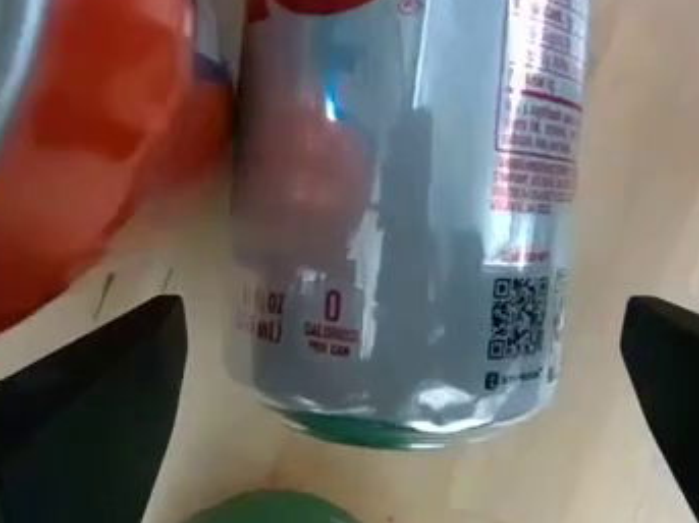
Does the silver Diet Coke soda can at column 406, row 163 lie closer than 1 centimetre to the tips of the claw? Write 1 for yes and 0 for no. 0
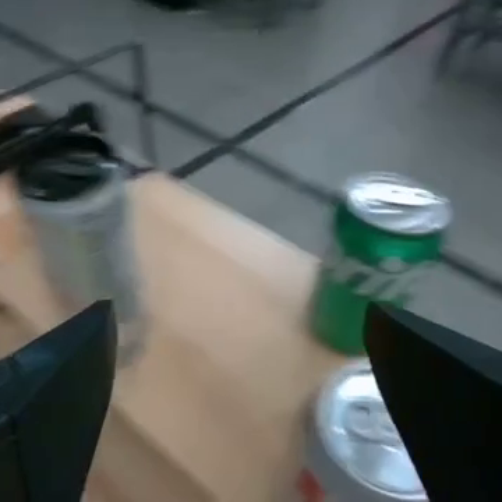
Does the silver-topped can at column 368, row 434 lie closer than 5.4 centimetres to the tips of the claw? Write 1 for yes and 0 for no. 0
